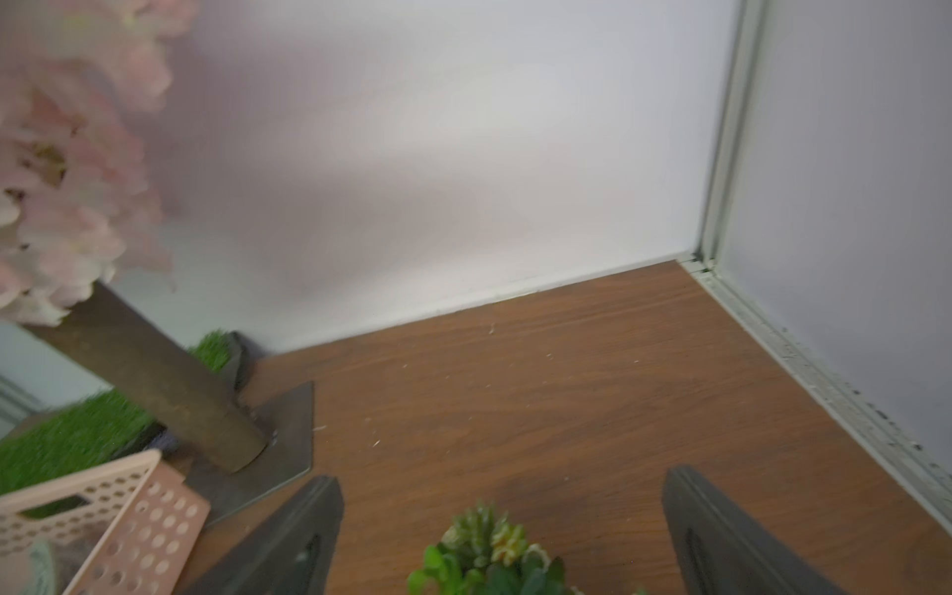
[request] In the wrist view, how should the gripper be shifted to sit in line with the pink basket located at column 156, row 525?
[reply] left 30.2cm / down 21.9cm
[request] How far away from the fingertips is the small potted succulent located at column 484, row 561?
[reply] ~17.4cm
[request] How far do the fingertips need to slide left or right to match up with the trunk located at column 104, row 335?
[reply] left 33.1cm
[request] how far is the pink basket located at column 156, row 525 in front of gripper along the direction its pointing
[reply] ~12.0cm
[request] how far do the fingers have to go forward to get to the trunk located at column 104, row 335
[reply] ~17.7cm
